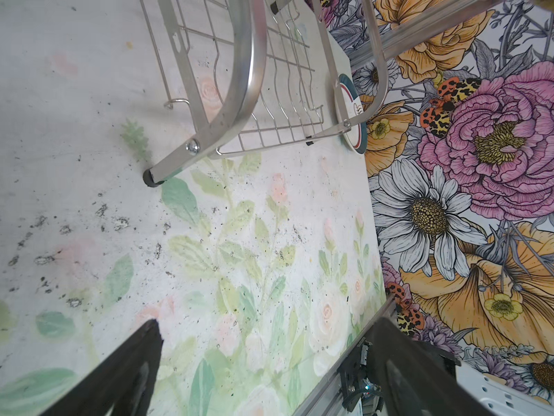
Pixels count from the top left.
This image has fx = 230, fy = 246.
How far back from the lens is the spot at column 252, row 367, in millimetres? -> 267 mm
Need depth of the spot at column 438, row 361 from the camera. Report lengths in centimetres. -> 39.9 cm
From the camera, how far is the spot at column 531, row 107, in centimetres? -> 56.1 cm
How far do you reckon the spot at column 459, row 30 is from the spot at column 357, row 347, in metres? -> 0.820 m
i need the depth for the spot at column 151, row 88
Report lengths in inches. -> 8.5 in
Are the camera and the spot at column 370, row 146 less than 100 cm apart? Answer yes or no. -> yes
